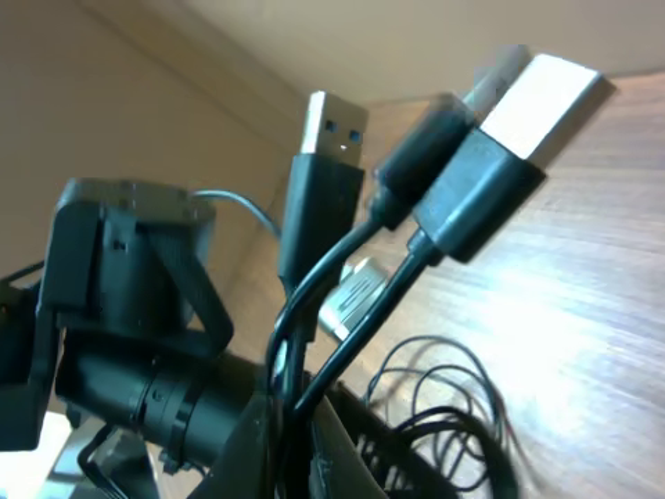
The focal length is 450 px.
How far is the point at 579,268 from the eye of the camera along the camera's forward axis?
40.0 centimetres

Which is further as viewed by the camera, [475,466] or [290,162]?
[290,162]

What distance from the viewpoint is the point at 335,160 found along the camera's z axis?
106mm

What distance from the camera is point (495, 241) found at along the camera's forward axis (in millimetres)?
477

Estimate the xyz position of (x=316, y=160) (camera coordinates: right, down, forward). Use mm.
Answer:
(-4, -21, 105)

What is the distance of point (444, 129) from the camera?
85mm

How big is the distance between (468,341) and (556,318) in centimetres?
8.3

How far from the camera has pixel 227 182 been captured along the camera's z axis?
2.871 feet

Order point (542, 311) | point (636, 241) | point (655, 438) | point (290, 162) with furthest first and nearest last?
1. point (290, 162)
2. point (542, 311)
3. point (636, 241)
4. point (655, 438)

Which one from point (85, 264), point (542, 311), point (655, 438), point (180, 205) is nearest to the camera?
point (85, 264)

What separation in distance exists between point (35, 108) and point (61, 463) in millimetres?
2308

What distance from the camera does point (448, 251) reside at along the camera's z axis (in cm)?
8.2

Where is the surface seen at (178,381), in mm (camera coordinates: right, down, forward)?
(-73, 62, 206)

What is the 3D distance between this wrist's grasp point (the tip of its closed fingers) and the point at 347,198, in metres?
0.050

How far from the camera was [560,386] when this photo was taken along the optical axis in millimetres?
370

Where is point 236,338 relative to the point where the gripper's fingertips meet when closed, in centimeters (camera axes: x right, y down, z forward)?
(-16.6, 12.7, 70.6)

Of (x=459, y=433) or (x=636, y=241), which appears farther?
(x=459, y=433)

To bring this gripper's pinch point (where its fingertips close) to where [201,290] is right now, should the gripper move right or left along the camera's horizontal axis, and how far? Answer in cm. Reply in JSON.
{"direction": "left", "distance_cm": 5.2}

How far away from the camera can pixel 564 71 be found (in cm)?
7.1

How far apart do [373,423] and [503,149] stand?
0.558 ft

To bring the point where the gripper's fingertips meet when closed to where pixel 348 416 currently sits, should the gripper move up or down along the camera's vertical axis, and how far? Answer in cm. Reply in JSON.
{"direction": "down", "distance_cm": 4.3}

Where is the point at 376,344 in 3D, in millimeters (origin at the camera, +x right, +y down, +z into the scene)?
(50, 112, 538)

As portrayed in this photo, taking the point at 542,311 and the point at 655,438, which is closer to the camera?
the point at 655,438

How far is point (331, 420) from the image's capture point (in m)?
0.078

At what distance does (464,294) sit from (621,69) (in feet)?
0.840

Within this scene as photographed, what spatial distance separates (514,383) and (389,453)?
0.227m

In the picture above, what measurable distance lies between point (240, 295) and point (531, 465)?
60.8cm
